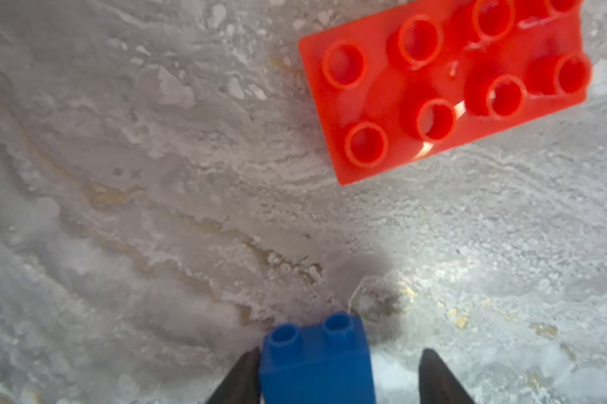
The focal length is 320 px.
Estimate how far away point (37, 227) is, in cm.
8.6
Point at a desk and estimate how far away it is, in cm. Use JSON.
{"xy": [89, 155], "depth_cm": 8.3}
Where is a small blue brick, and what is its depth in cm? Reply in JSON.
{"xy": [317, 396], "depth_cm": 8.9}
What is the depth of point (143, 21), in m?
0.078
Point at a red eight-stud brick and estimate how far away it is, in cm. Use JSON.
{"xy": [443, 66], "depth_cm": 7.1}
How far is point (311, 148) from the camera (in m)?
0.090
